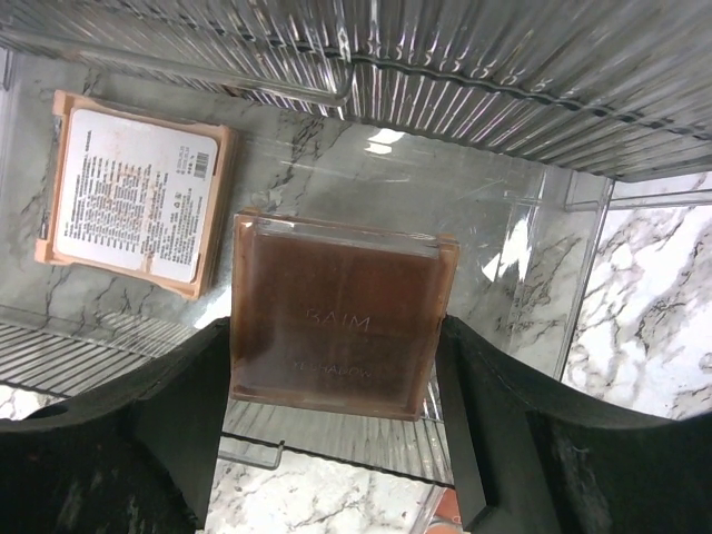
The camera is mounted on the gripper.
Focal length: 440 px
Operator: Ranking pixel (136,112) and pixel (371,292) by distance from the camera, which comes out farther?
A) pixel (136,112)
B) pixel (371,292)
Robot: A
Operator: What depth does the camera see pixel (553,181) at?
A) 33.9 cm
B) 18.3 cm
Robot: B
Operator: how far pixel (371,292) from pixel (136,112)
A) 18.1 cm
B) 25.7 cm
C) 36.6 cm
D) 12.7 cm
Robot: D
Operator: I want the one farther from the camera, pixel (633,353) or pixel (81,507).
A) pixel (81,507)
B) pixel (633,353)
Robot: B
Operator: the depth at pixel (349,175)?
A) 10.1 cm
B) 18.5 cm
Robot: B
Operator: How far is pixel (589,267) from where the picture was taken?
A) 18.6 cm
B) 31.1 cm
C) 52.0 cm
D) 86.7 cm
Robot: A
